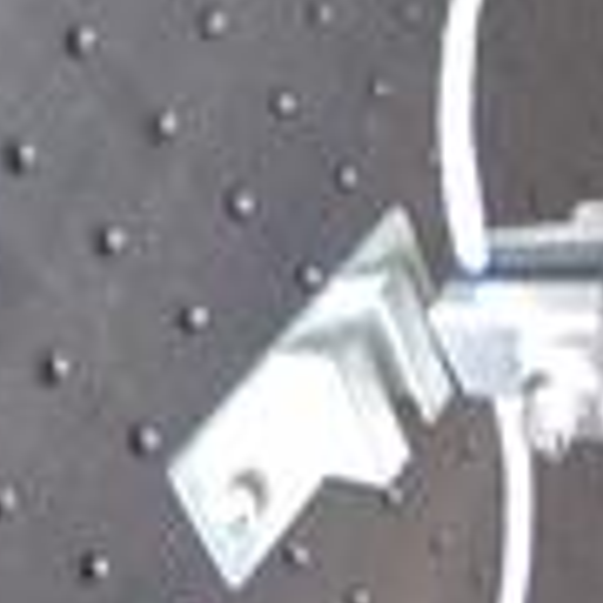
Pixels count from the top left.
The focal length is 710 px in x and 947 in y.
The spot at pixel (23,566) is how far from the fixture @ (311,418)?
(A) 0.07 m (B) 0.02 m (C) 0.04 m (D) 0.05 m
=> A
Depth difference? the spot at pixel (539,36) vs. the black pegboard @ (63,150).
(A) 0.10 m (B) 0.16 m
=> A
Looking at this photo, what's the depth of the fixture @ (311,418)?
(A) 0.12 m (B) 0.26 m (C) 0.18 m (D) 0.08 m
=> C
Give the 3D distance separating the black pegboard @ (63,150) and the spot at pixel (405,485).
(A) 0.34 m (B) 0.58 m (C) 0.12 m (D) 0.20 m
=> C
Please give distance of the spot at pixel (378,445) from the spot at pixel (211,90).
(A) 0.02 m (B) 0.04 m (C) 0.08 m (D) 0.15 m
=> C
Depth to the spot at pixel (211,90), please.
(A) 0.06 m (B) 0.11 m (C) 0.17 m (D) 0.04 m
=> C
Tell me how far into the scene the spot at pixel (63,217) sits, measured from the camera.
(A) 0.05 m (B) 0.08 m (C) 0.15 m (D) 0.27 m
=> C
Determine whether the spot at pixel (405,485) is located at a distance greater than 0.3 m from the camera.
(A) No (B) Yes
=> A
